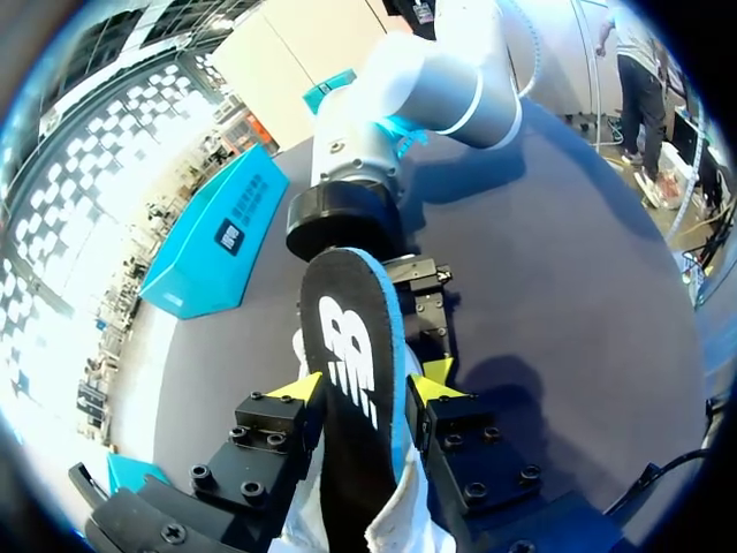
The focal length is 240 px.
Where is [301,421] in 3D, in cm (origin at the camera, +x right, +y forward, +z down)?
(-2.4, 7.6, 5.0)

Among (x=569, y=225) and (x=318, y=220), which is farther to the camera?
(x=569, y=225)

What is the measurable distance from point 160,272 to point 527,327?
71.3cm

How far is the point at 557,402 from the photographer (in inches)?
5.13

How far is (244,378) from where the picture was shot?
292mm

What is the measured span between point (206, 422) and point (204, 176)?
22.470ft

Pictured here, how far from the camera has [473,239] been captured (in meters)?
0.246

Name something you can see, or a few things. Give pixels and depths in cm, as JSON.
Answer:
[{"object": "long insole", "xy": [351, 380], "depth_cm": 10.1}]

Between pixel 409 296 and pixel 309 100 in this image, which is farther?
pixel 309 100

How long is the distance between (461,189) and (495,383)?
0.794 ft

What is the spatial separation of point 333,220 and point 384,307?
7.3cm

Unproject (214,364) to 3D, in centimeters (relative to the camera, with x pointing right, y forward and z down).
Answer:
(-25.8, 33.9, 14.0)

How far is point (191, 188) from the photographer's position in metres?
4.838

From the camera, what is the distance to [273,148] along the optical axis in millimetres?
3494

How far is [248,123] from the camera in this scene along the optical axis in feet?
9.847

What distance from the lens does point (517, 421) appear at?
141 mm

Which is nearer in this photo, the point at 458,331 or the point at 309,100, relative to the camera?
the point at 458,331

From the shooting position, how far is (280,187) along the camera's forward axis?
0.535m
